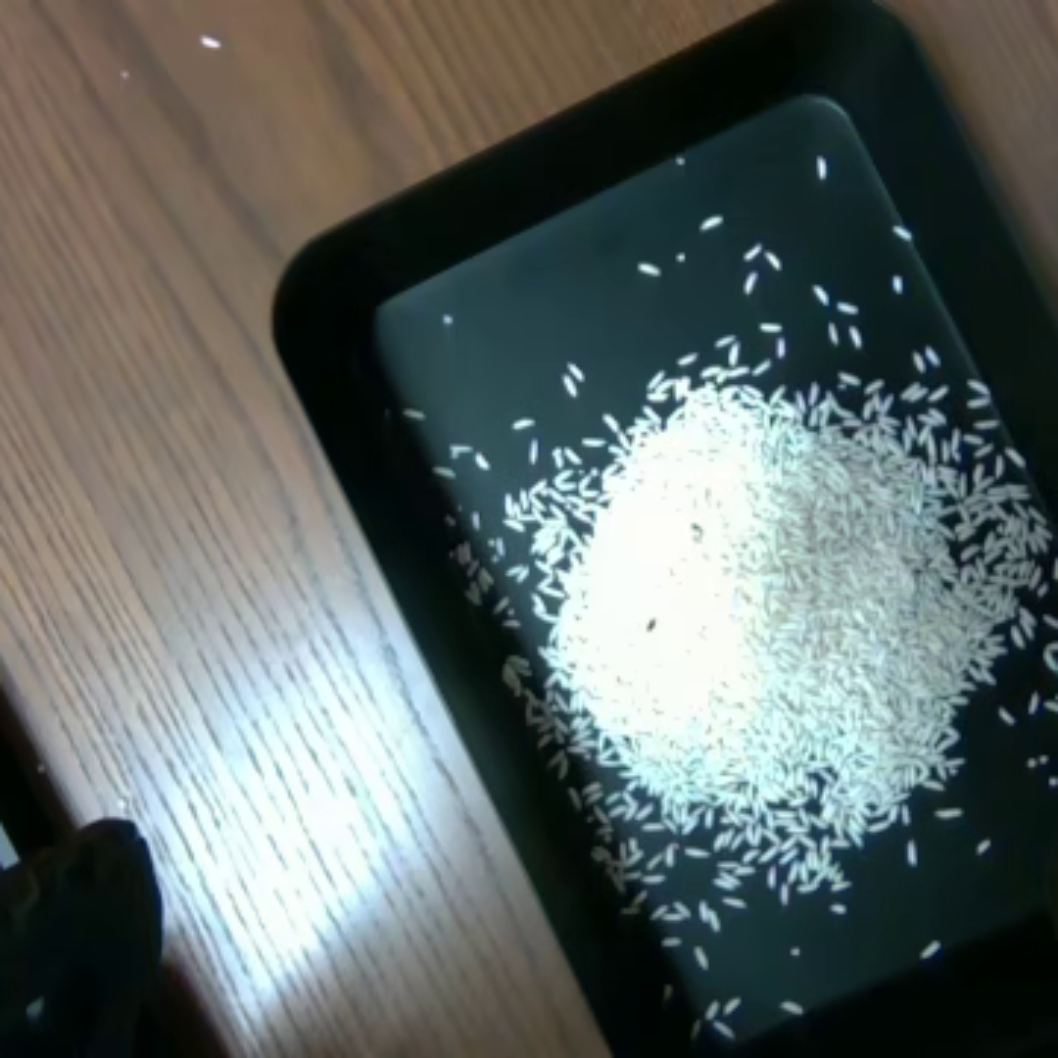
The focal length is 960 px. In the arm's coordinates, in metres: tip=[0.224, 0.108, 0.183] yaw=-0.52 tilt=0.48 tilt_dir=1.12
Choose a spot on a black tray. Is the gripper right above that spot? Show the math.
Black tray: at (468, 289)
Where the gripper would land: (617, 657)
Gap right in the picture ~ -0.046 m
Gap up in the picture ~ 0.110 m
Picture right, in the arm's axes = (cos(yaw), sin(yaw)) = (cos(-0.52), sin(-0.52)) = (0.868, -0.497)
Picture up, in the arm's axes = (-sin(yaw), cos(yaw)) = (0.497, 0.868)
Move = gap right * picture right + gap up * picture up = -0.046 * (0.868, -0.497) + 0.110 * (0.497, 0.868) = (0.015, 0.118) m
New position = tip + move = (0.224, 0.108) + (0.015, 0.118) = (0.239, 0.226) m
Length of the move = sqrt(0.015**2 + 0.118**2) = 0.119 m
Lined up (within 0.02 m)? 0.119 >= 0.02, so no
